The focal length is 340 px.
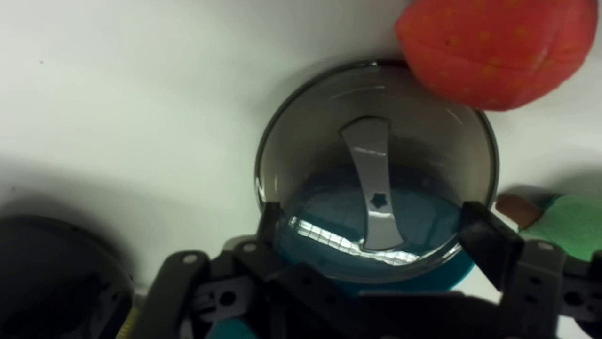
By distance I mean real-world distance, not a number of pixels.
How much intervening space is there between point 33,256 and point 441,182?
0.720 ft

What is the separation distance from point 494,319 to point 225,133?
135mm

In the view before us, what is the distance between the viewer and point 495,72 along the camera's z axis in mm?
96

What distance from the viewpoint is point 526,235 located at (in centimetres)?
18.7

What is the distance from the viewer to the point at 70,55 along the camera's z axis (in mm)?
148

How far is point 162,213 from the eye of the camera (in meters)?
0.212

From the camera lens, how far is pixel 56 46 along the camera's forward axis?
14.6 cm

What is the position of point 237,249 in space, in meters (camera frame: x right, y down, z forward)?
(-0.021, 0.026, 0.115)

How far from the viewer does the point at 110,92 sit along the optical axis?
15.9 centimetres

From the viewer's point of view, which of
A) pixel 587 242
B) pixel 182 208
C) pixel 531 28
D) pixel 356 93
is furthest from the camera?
pixel 182 208

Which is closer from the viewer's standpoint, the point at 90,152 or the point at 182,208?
the point at 90,152

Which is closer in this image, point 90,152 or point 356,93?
point 356,93

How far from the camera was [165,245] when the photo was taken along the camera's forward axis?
0.234m

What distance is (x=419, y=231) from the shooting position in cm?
15.7

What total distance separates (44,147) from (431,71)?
7.52 inches

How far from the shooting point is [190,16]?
0.136 metres

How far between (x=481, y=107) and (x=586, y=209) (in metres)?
0.113

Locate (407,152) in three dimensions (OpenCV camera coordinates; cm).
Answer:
(4.5, -0.8, 14.8)

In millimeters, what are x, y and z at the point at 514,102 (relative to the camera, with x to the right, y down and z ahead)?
(62, -20, 100)

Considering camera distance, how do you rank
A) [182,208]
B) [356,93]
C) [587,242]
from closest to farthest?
1. [356,93]
2. [587,242]
3. [182,208]

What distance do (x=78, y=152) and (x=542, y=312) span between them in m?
0.206

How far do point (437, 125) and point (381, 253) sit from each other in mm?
62

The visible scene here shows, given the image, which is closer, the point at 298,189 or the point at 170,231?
the point at 298,189
